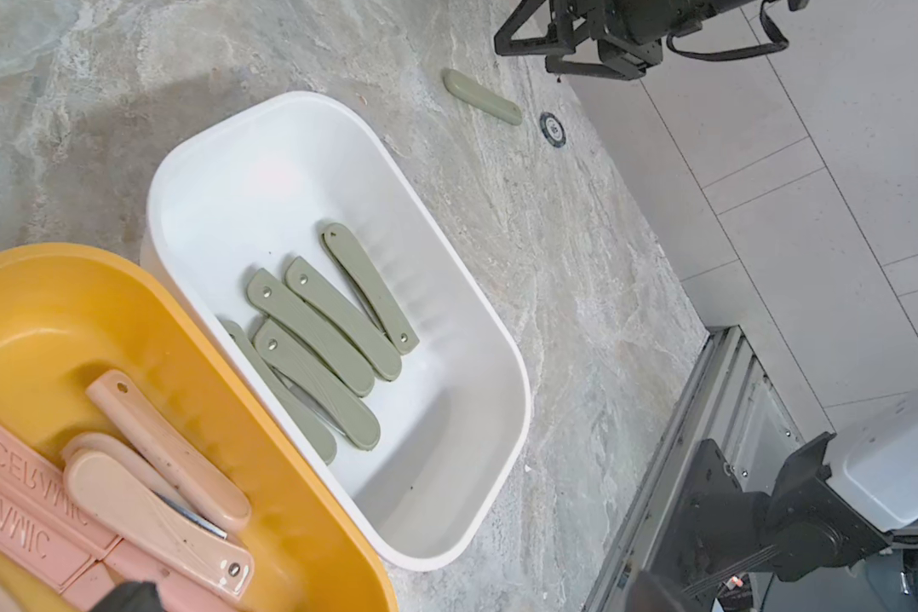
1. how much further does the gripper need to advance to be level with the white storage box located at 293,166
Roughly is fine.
approx. 302 mm
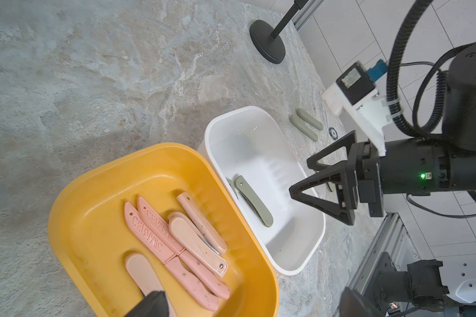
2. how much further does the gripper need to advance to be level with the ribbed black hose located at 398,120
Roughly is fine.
approx. 144 mm
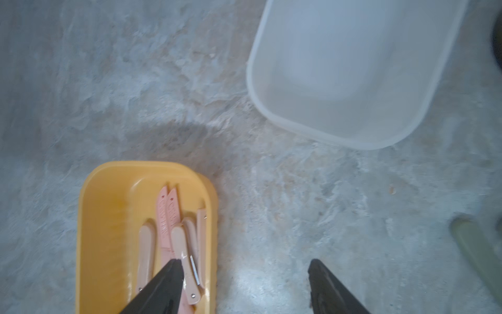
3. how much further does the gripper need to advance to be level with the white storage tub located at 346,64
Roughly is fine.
approx. 197 mm
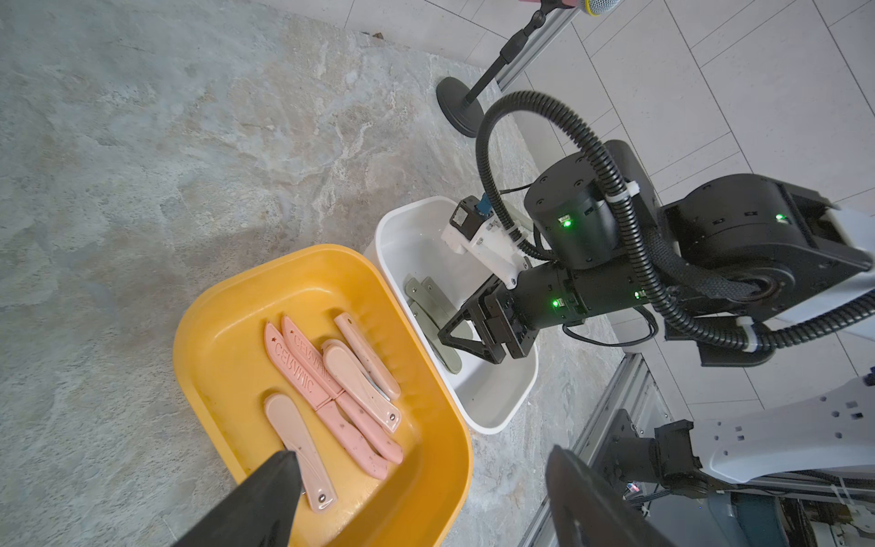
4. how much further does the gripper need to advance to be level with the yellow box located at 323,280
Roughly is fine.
approx. 205 mm
